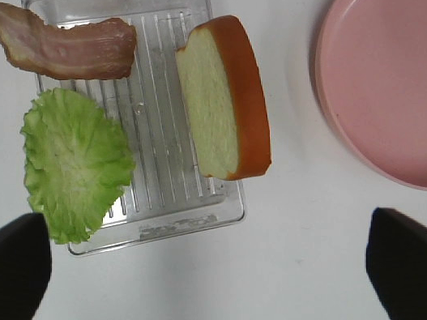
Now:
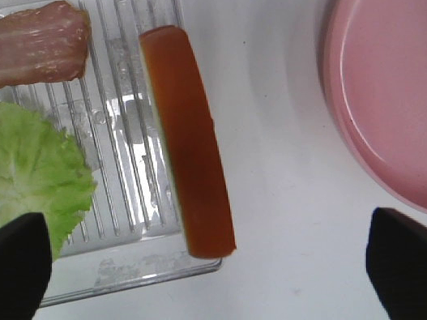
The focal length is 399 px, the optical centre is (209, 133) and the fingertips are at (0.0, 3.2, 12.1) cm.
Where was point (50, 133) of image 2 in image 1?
[102, 119]
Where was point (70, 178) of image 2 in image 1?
[115, 157]
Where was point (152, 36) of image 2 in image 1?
[214, 19]
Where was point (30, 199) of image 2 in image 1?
[84, 171]
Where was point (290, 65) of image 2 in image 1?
[289, 75]
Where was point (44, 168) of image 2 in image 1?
[96, 146]
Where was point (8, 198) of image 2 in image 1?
[70, 167]
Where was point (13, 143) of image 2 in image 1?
[75, 123]
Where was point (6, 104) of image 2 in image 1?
[72, 91]
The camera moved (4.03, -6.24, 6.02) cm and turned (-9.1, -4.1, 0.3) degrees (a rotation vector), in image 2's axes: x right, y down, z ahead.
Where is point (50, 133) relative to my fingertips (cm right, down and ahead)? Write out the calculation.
Same point in image 1: (102, 119)
Lens distortion: small
Corrected for the turn = (102, 119) rotated by (9.1, 4.1, -0.3) degrees = (130, 56)
Parallax in x = 130 − 50 = 80 px
Pixels from centre = 130 − 209 = -79 px
Depth = (focal length × move right − pixels from centre × move ahead) ÷ parallax = (399 × 4.03 − (-79) × 6.02) ÷ 80 = (1607.97 − (-475.58)) ÷ 80 = 2083.55 ÷ 80 = 26.0 cm
Right of the camera = (x − centre x) × depth ÷ focal length = (50 − 209) × 26.0 ÷ 399 = -10.4 cm
Down from the camera = (y − centre y) × depth ÷ focal length = (133 − 133) × 26.0 ÷ 399 = 0.0 cm
Offset = (right, down, depth) − fingertips = (-10.4, 0.0, 26.0) − (0.0, 3.2, 12.1) = (-10.4, -3.2, 13.9) cm
Between the fingers? no
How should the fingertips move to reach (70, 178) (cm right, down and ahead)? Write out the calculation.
Same point in image 1: (115, 157)
Lens distortion: small
Corrected for the turn = (115, 157) rotated by (9.1, 4.1, -0.3) degrees = (144, 94)
Parallax in y = 94 − 178 = -84 px
Pixels from centre = 94 − 133 = -39 px
Depth = (focal length × move down − pixels from centre × move ahead) ÷ parallax = (399 × (-6.24) − (-39) × 6.02) ÷ (-84) = (-2489.76 − (-234.78)) ÷ (-84) = -2254.98 ÷ (-84) = 26.8 cm
Right of the camera = (x − centre x) × depth ÷ focal length = (70 − 209) × 26.8 ÷ 399 = -9.3 cm
Down from the camera = (y − centre y) × depth ÷ focal length = (178 − 133) × 26.8 ÷ 399 = 3.0 cm
Offset = (right, down, depth) − fingertips = (-9.3, 3.0, 26.8) − (0.0, 3.2, 12.1) = (-9.3, -0.2, 14.7) cm
Between the fingers? no
